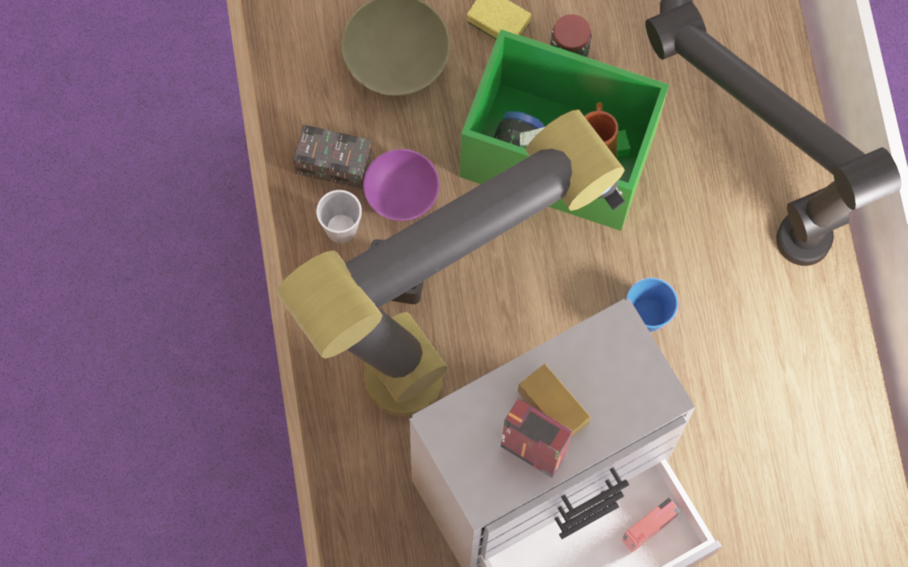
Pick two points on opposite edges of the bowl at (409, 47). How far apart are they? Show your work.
True size ≈ 19.0 cm
Endpoints: (342, 47), (449, 47)
Size in pixels = 449 - 342 = 107 px
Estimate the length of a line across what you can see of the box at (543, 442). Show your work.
True size ≈ 9.9 cm
Endpoints: (505, 419), (564, 455)
Size in pixels = √((564 - 505)² + (455 - 419)²) = 69 px
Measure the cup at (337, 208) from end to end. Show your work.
True size ≈ 8.9 cm
Endpoints: (329, 192), (352, 237)
Size in pixels = √((352 - 329)² + (237 - 192)²) = 51 px
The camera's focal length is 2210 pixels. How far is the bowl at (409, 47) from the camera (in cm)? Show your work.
Depth = focal length × true size / size in pixels = 2210 × 19.0 / 107 = 392.4 cm
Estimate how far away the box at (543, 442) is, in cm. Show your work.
Depth = focal length × true size / size in pixels = 2210 × 9.9 / 69 = 317.1 cm
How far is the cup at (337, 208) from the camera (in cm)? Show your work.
Depth = focal length × true size / size in pixels = 2210 × 8.9 / 51 = 385.7 cm
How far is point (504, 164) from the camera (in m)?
3.756
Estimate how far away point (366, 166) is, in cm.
387.2
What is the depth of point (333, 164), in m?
3.823
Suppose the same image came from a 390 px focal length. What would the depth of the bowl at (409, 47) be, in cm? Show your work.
Depth = focal length × true size / size in pixels = 390 × 19.0 / 107 = 69.3 cm
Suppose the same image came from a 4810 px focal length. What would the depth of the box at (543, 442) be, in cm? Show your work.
Depth = focal length × true size / size in pixels = 4810 × 9.9 / 69 = 690.1 cm
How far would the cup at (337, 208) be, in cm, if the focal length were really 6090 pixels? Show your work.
Depth = focal length × true size / size in pixels = 6090 × 8.9 / 51 = 1062.8 cm
